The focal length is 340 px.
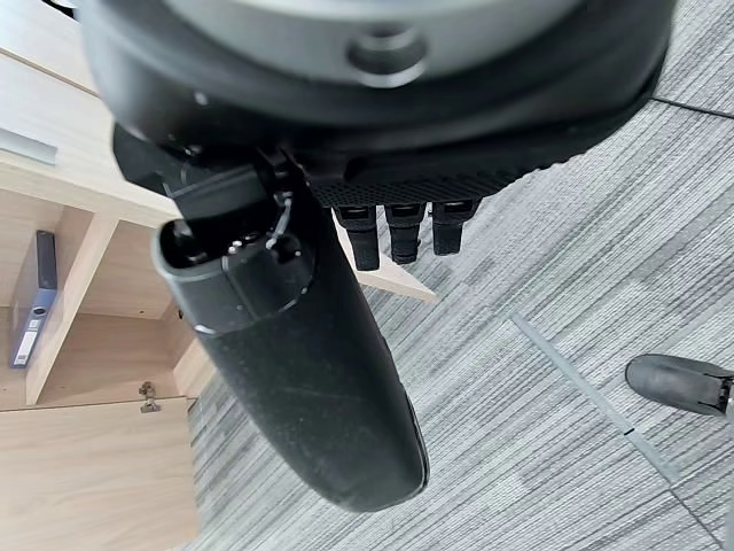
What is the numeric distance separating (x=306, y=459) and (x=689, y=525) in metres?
0.643

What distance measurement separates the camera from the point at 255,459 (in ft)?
3.402

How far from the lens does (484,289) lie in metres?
0.680

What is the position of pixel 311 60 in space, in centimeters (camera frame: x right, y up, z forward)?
(-0.7, 3.0, 4.6)

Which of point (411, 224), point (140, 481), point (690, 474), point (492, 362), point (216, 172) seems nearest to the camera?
point (216, 172)

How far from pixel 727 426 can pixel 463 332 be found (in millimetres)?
382

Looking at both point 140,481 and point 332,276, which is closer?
point 332,276

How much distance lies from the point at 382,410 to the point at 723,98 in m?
0.733

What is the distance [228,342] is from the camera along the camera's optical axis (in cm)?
6.6

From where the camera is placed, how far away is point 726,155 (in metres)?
0.490

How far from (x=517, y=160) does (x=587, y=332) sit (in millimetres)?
605

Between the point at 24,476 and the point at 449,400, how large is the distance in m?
0.996

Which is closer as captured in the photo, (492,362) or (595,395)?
(595,395)

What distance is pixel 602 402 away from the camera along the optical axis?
1.761ft

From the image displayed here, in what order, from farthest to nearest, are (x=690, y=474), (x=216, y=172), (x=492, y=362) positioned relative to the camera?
(x=492, y=362), (x=690, y=474), (x=216, y=172)

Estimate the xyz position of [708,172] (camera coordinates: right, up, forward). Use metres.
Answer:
(0.498, 0.164, 0.501)

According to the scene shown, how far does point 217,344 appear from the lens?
6.7 centimetres

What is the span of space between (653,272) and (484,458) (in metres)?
0.409

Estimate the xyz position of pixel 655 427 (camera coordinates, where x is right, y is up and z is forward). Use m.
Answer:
(0.413, -0.202, 0.494)

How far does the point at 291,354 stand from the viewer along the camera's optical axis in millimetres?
69

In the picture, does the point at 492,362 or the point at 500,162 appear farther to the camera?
the point at 492,362

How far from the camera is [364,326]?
7.9 centimetres

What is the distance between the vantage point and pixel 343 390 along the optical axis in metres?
0.076
